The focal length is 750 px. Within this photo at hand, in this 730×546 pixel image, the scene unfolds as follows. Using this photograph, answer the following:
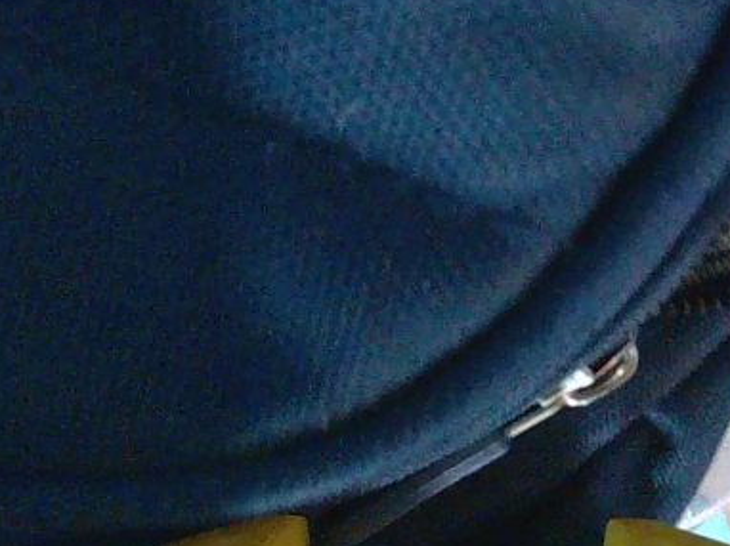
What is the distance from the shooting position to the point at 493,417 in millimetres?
79

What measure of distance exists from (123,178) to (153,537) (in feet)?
0.125

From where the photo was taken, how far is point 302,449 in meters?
0.082

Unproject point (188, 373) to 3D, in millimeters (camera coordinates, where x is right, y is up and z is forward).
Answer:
(-18, -11, 81)

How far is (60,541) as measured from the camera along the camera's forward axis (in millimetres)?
81

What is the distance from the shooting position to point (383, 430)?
0.080m

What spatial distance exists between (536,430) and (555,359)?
0.103 feet

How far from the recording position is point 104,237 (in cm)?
7.7

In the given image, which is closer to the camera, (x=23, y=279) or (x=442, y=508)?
(x=23, y=279)

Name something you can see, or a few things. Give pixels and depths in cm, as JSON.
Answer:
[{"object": "dark fabric", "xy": [214, 111], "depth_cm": 7.6}]

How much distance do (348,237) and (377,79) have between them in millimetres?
16

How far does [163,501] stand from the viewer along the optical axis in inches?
3.18

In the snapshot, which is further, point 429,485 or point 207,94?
point 429,485

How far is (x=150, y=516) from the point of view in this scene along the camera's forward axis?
3.17 inches

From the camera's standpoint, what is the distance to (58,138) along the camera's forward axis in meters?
0.075

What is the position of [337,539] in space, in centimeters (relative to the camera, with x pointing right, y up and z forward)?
(-0.4, -3.6, 10.0)

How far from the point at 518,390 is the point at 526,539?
0.126 feet
